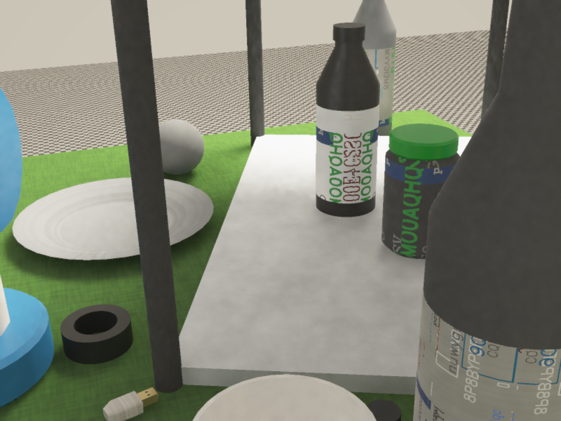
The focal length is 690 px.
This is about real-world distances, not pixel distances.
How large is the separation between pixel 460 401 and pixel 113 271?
0.413 metres

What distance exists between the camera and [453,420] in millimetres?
289

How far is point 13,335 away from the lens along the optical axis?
478 millimetres

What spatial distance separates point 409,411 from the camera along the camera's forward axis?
45.1cm

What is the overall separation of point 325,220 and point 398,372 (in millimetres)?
243

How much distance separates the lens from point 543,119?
0.802 feet

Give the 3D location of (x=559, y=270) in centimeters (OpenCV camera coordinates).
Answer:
(9.9, 2.1, 24.6)

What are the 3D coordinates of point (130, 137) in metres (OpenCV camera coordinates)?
(-0.087, -0.042, 0.400)

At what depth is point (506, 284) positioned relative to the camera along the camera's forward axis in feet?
0.827

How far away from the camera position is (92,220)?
72.1 centimetres

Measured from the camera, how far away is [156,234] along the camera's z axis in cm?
42.4

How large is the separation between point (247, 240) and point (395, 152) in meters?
0.163

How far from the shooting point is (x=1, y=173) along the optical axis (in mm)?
445

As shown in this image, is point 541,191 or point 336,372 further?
point 336,372

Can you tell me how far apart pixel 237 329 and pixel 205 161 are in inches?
16.10

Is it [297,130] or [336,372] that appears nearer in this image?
[336,372]

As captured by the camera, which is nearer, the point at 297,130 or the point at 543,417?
the point at 543,417
